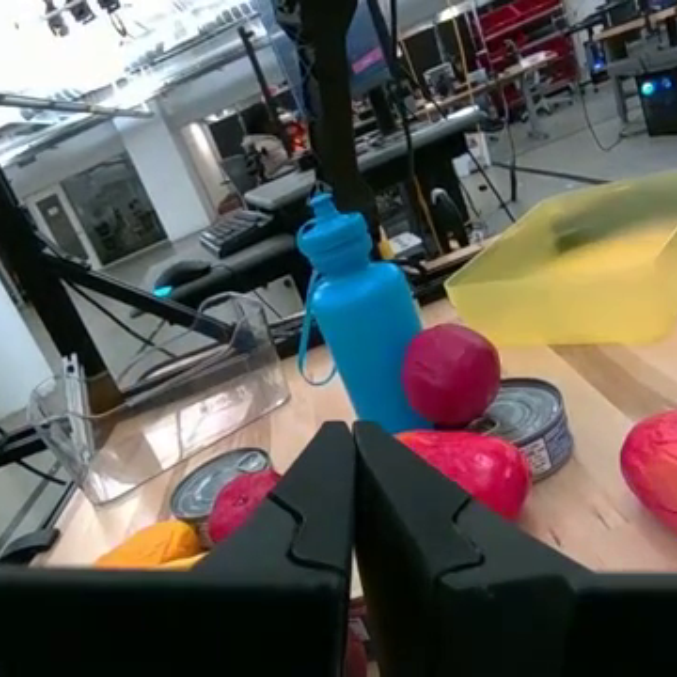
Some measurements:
From the blue bottle @ (360, 307), the jaws are off to the left as seen in the photo.
The pull-tab lid @ (335, 237) reaches the blue bottle @ (360, 307) after moving, by the camera's directions, 0.7 inches right, 1.9 inches down and 0.0 inches back.
